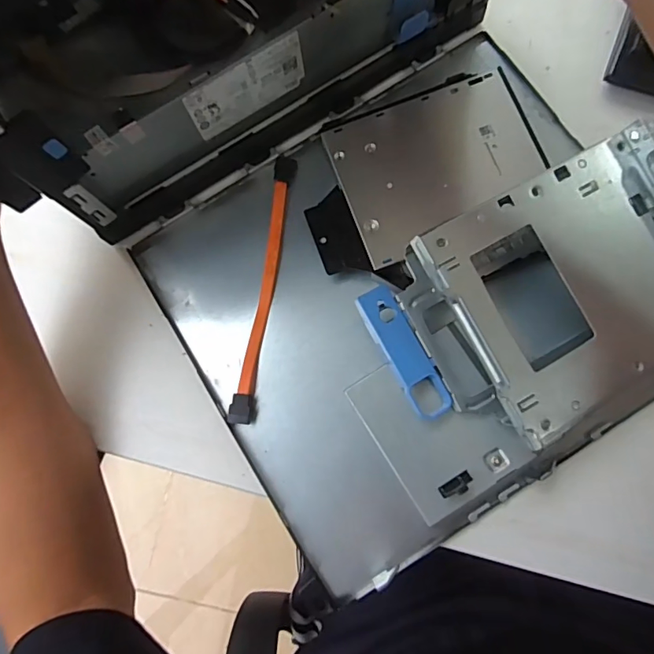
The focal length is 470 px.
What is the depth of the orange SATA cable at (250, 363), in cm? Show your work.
Edge pixels: (291, 158), (240, 424)
Actual size ≈ 18.0 cm
Apparent size = √((291 − 240)² + (424 − 158)²) = 271 px
Distance from the camera = focal length × actual size ÷ apparent size = 470 × 18.0 ÷ 271 = 31.2 cm
